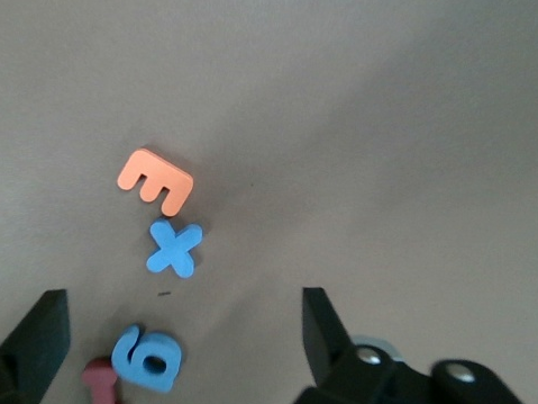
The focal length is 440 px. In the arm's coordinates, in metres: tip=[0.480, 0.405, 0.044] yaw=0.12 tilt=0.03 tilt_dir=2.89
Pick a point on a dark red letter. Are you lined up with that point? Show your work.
Dark red letter: pixel (101, 382)
Going straight down, the gripper lands at: (192, 260)
Gap right in the picture ≈ -0.045 m
Gap up in the picture ≈ -0.060 m
Picture right, in the arm's axes = (cos(yaw), sin(yaw)) = (cos(0.12), sin(0.12)) = (0.993, 0.120)
Picture up, in the arm's axes = (-sin(yaw), cos(yaw)) = (-0.120, 0.993)
Move = gap right × picture right + gap up × picture up = -0.045 × (0.993, 0.120) + (-0.060) × (-0.120, 0.993) = (-0.037, -0.065) m
Target = tip + move = (0.480, 0.405) + (-0.037, -0.065) = (0.443, 0.340) m
Length of the move = √((-0.037)² + (-0.065)²) = 0.075 m
Lined up (within 0.02 m)? 0.075 ≥ 0.02, so no
